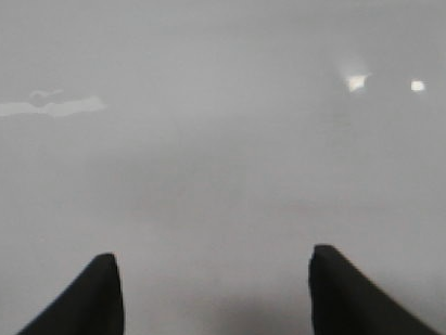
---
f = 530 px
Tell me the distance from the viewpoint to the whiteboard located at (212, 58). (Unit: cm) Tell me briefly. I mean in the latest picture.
Its depth is about 17.8 cm.
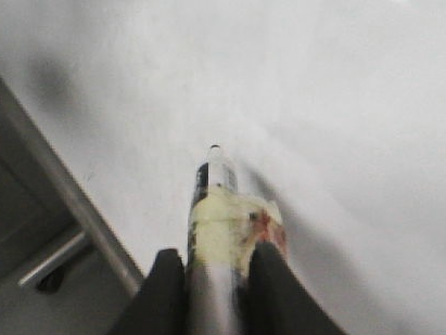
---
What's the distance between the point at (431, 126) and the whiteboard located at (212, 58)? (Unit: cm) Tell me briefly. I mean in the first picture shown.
Straight line: 7.3 cm.
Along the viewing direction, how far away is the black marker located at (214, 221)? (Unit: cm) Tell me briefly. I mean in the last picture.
The black marker located at (214, 221) sits about 13.3 cm away.
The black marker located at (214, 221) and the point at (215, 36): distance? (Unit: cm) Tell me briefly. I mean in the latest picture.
Just about 14.8 cm.
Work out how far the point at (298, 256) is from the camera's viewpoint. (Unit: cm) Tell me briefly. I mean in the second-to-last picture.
18.6 cm from the camera.
